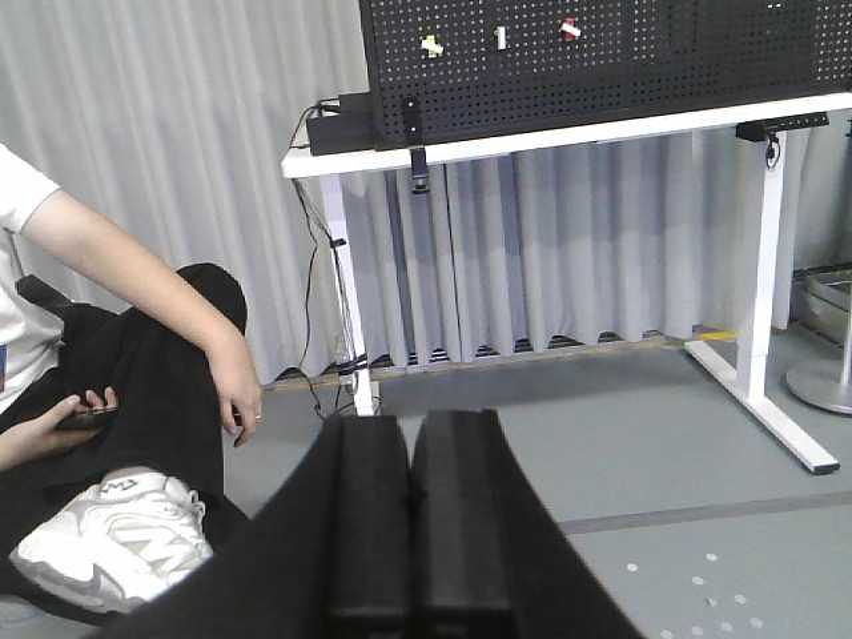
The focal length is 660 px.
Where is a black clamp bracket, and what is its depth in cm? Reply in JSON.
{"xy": [413, 123], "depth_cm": 123.3}
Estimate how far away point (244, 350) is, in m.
0.961
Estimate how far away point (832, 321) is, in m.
2.029
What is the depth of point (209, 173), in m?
1.933
